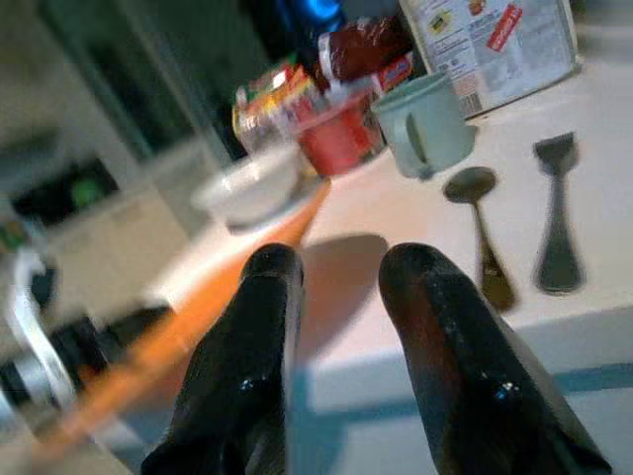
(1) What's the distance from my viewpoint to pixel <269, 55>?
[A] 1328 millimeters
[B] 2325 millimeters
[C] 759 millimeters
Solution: [C]
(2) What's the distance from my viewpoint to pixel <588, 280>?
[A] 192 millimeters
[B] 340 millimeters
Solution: [A]
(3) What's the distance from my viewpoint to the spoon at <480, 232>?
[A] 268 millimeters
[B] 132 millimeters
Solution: [A]
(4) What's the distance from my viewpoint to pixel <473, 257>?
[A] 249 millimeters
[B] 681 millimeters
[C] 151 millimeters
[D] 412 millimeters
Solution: [A]
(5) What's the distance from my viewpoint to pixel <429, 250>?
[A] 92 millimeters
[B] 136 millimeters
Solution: [A]
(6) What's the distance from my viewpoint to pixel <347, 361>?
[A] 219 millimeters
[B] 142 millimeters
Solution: [A]
